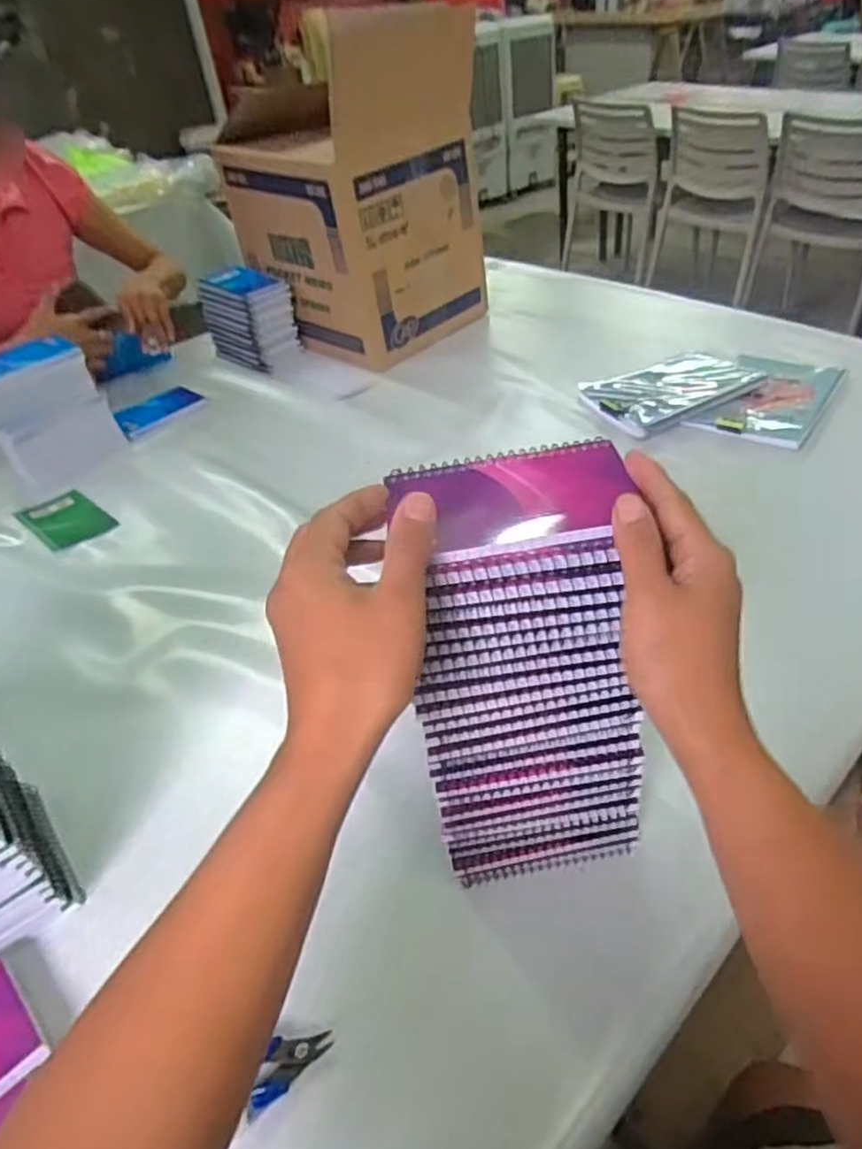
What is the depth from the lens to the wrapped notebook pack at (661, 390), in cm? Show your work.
Opposite edges: (601, 415), (758, 371)
Physical size across the view ≈ 22.3 cm
Size in pixels = √((758 - 601)² + (415 - 371)²) = 163 px
Focal length ≈ 710 px
Distance = focal length × physical size / size in pixels = 710 × 22.3 / 163 = 97.1 cm
